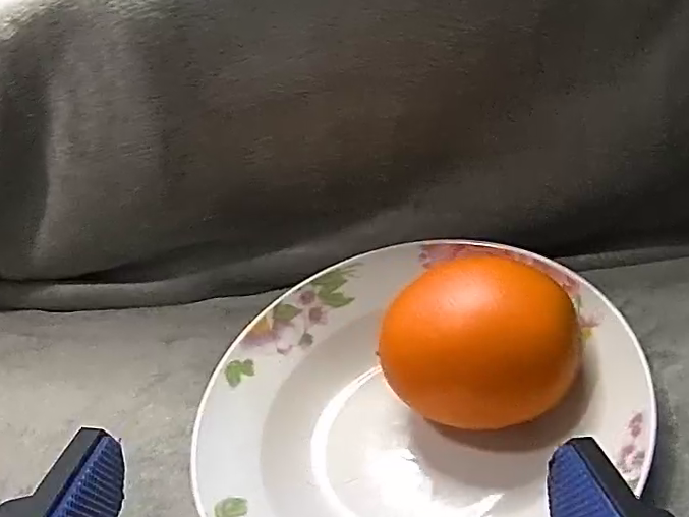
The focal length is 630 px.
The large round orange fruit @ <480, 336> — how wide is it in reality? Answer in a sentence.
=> The real width of the large round orange fruit @ <480, 336> is roughly 7.2 centimetres.
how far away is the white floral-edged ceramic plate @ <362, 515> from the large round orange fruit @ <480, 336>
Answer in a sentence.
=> A string stretched from the large round orange fruit @ <480, 336> to the white floral-edged ceramic plate @ <362, 515> would measure 8.6 centimetres.
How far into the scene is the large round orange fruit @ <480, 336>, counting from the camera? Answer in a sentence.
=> The estimated depth of the large round orange fruit @ <480, 336> from the camera is 20.5 centimetres.
